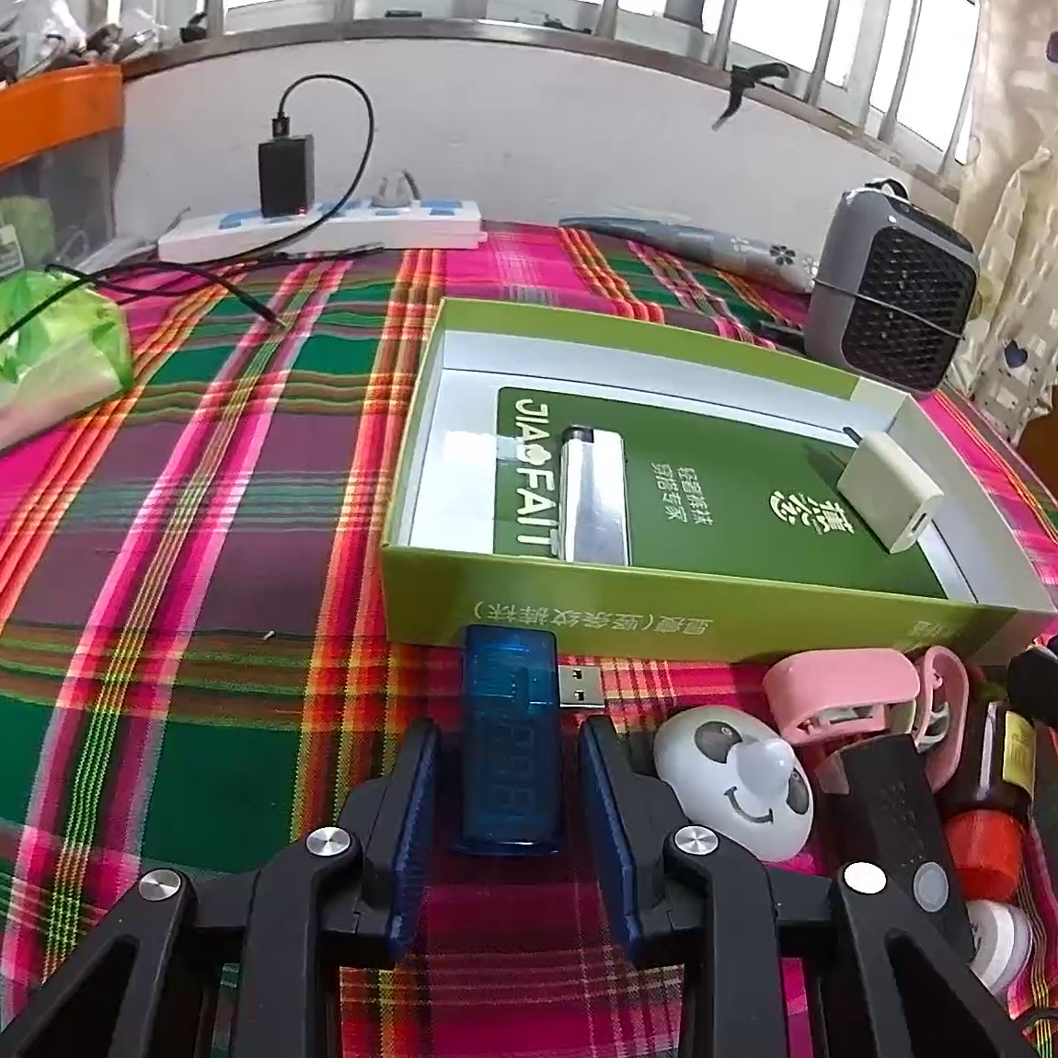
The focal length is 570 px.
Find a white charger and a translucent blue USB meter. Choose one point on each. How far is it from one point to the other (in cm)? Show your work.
White charger: at (881, 482), depth ≈ 19.1 cm
Translucent blue USB meter: at (513, 748), depth ≈ 11.6 cm
Difference in the image plane ≈ 16.9 cm
Depth difference = 19.1 − 11.6 = 7.5 cm
Total distance = √(difference in the image plane² + depth difference²) = √(16.9² + 7.5²) = 18.5 cm
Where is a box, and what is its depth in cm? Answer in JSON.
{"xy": [748, 557], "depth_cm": 18.1}
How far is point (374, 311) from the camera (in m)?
0.274
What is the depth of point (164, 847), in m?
0.103
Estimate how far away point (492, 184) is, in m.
0.510
